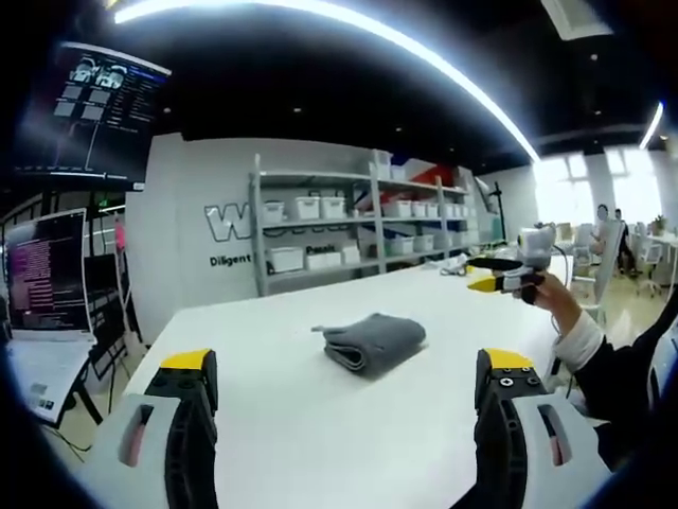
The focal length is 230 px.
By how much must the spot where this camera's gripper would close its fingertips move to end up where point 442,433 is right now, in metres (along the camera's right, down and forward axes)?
(0.133, 0.185, 0.080)

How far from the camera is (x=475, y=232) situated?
14.691 ft

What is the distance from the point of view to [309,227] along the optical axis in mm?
3064

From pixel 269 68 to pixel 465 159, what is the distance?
4.58 m

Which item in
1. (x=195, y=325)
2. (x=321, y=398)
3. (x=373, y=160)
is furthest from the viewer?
(x=373, y=160)

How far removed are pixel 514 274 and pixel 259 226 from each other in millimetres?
2136

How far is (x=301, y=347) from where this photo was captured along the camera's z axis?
536 millimetres

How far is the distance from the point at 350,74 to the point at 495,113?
1976 millimetres

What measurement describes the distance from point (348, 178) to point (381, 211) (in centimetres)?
87.2

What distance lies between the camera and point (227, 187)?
8.133 feet

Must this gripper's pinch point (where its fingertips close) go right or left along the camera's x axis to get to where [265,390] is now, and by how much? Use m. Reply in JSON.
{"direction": "left", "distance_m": 0.142}

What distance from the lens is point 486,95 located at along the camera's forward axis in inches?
67.72

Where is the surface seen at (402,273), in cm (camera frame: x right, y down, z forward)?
(40.1, 12.8, 149.6)

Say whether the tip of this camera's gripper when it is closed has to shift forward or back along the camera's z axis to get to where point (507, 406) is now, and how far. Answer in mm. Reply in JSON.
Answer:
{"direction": "back", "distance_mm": 74}

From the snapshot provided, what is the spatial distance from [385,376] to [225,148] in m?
3.07

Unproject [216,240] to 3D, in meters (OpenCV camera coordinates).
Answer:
(-1.530, -0.170, 2.422)

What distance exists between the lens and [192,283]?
224.3cm

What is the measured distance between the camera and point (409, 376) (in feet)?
1.18

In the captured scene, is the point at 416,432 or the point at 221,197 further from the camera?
the point at 221,197

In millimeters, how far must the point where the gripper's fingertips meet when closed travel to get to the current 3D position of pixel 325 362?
379

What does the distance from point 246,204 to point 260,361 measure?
8.360ft

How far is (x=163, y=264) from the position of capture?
1.91 m

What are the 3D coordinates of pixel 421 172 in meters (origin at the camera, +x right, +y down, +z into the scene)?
(1.654, -1.736, 4.363)

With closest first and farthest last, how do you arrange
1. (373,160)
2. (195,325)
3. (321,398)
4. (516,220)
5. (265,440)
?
(265,440) → (321,398) → (195,325) → (373,160) → (516,220)

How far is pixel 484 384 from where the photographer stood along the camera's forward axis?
7.6 centimetres

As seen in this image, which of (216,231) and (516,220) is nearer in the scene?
(216,231)

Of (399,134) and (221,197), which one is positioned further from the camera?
(399,134)
